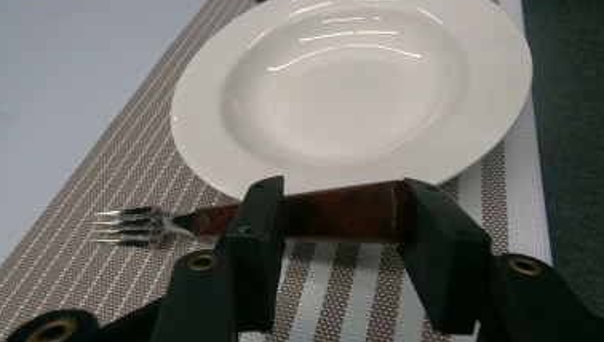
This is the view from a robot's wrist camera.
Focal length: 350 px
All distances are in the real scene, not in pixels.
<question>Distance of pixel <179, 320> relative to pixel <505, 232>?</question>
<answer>roughly 16.3 centimetres</answer>
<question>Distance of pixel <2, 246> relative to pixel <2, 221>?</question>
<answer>roughly 2.4 centimetres</answer>
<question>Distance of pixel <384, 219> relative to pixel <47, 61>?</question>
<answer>roughly 43.5 centimetres</answer>
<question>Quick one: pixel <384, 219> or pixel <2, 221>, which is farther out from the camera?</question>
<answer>Pixel <2, 221>.</answer>
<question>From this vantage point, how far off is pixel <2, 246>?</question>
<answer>23.1 centimetres from the camera.</answer>
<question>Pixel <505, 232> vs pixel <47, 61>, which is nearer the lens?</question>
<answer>Looks like pixel <505, 232>.</answer>
